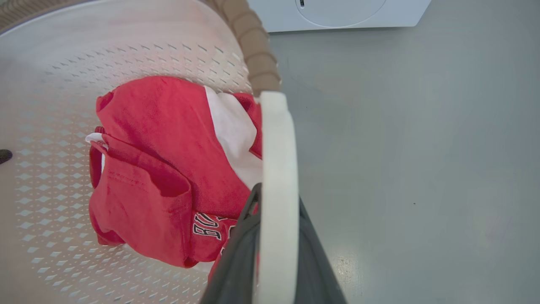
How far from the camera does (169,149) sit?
0.546 feet

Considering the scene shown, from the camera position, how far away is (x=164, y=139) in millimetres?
167

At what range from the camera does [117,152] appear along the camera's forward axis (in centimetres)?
17.3
